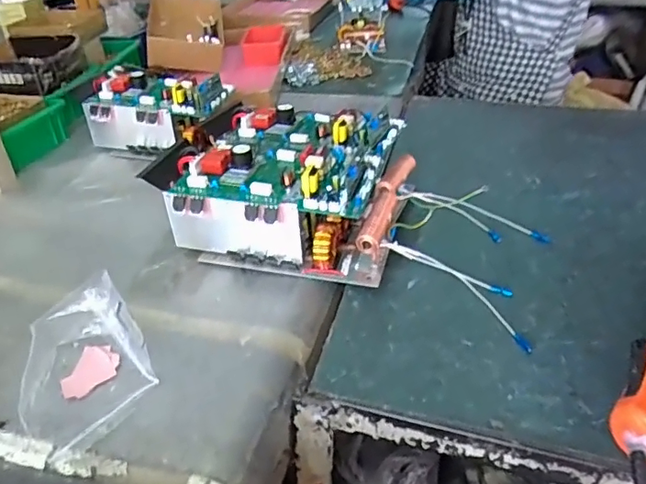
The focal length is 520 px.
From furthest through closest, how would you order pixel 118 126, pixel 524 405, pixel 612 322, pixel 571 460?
pixel 118 126, pixel 612 322, pixel 524 405, pixel 571 460

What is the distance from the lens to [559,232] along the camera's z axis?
28.21 inches

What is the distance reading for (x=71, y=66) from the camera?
104.7cm

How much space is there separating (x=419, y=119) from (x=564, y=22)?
63.5cm

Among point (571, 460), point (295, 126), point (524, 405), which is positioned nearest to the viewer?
point (571, 460)

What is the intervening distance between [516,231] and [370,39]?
91.6 centimetres

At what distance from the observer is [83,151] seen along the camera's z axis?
0.92 meters

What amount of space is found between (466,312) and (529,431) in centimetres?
15.3

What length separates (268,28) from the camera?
1.36 m

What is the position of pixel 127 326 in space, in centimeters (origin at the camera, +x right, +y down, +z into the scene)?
(-18.7, 8.1, 48.1)

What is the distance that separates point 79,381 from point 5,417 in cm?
7.0

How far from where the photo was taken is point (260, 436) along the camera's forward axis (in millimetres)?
444

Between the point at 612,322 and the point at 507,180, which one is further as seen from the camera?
the point at 507,180

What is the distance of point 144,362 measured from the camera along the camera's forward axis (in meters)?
0.48

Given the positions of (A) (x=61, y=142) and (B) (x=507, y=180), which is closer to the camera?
(B) (x=507, y=180)

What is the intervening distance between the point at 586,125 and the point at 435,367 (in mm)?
761

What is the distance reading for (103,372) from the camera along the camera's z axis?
19.65 inches

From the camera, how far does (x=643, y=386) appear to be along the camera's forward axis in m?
0.45

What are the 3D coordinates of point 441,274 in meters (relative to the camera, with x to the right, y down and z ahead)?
(0.141, 0.039, 0.630)

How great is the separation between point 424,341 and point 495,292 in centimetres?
11.5

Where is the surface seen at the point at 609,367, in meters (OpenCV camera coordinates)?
(0.273, 0.120, 0.518)

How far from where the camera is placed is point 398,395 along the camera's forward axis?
48.2 centimetres
